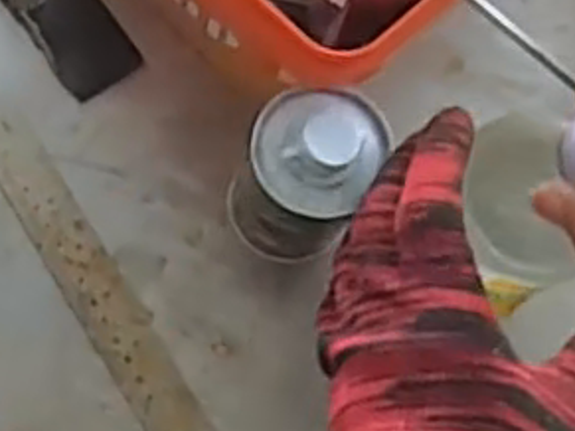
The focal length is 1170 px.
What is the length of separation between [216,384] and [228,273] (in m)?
0.05

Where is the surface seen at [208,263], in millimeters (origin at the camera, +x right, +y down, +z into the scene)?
(-37, 22, 540)

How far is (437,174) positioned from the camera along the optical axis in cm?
43.5

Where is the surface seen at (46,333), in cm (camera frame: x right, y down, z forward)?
(-10.8, 5.3, 51.8)

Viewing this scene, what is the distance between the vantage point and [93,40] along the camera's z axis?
551 millimetres

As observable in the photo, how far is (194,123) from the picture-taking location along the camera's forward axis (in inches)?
21.93

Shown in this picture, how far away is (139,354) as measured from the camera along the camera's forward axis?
52.1 centimetres

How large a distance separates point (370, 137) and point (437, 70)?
12.0 centimetres

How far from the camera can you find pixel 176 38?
561 mm

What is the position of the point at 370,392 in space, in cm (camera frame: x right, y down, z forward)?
(2.8, 6.3, 42.3)

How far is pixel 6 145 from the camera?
0.53 m

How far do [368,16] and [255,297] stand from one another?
13.8 centimetres

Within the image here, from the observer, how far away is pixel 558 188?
0.40m

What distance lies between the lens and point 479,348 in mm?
415

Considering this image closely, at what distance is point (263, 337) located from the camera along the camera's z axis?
21.06 inches
